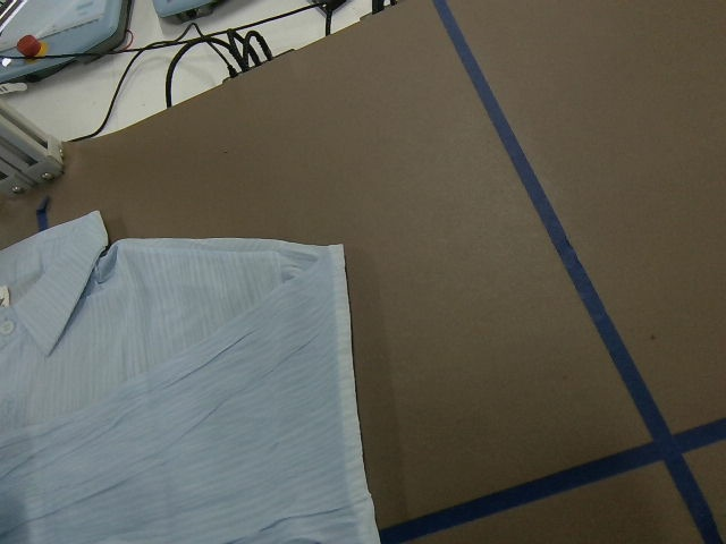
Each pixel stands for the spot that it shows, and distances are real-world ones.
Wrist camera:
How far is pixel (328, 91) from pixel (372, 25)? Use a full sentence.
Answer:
The straight-line distance between pixel (328, 91) and pixel (372, 25) is 7.6 centimeters.
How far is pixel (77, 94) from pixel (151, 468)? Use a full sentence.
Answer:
The straight-line distance between pixel (77, 94) and pixel (151, 468) is 56.7 centimeters.
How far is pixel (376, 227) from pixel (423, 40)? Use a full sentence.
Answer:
The straight-line distance between pixel (376, 227) and pixel (423, 40) is 17.7 centimeters.
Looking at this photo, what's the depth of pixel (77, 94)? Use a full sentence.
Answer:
Pixel (77, 94) sits 70.7 centimeters from the camera.
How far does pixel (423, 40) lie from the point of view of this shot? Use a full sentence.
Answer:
From the viewpoint of this photo, pixel (423, 40) is 44.2 centimeters away.
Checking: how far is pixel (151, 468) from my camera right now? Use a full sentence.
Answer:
From the look of it, pixel (151, 468) is 35.4 centimeters from the camera.
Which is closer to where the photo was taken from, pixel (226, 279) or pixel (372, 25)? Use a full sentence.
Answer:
Of pixel (226, 279) and pixel (372, 25), the one in front from the camera's view is pixel (226, 279).
